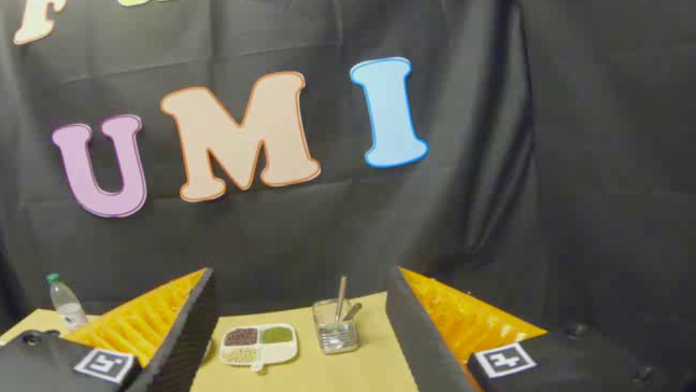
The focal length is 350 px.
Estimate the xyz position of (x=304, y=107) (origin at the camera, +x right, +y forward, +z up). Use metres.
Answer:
(-0.104, 0.829, 0.247)

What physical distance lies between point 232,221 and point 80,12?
32.49 inches

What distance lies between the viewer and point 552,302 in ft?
3.01

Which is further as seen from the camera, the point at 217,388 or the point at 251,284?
the point at 251,284

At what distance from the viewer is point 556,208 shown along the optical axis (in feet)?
2.86

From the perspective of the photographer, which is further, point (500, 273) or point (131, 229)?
point (500, 273)

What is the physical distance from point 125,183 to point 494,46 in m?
1.07

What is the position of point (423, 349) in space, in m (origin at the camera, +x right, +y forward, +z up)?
(0.026, 0.106, -0.059)

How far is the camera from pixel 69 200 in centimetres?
75.5

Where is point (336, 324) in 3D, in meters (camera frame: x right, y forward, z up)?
(-0.017, 0.665, -0.297)

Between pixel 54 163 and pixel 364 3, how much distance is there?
3.296 feet

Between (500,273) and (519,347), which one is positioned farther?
(500,273)

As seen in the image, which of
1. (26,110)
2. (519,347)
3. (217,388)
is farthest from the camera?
(26,110)

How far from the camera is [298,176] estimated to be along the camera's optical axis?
33.70 inches

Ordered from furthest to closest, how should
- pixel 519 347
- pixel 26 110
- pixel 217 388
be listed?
pixel 26 110 → pixel 217 388 → pixel 519 347

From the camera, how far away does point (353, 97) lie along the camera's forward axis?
85.0 cm

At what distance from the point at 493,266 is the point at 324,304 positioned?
522mm

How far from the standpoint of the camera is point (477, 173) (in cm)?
90.9

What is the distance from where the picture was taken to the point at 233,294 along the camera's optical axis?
892 mm

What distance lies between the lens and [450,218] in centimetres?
91.5

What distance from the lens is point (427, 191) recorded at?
90.1 centimetres

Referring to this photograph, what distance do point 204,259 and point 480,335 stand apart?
87.4 cm

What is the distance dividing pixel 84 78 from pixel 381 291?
105.1 centimetres
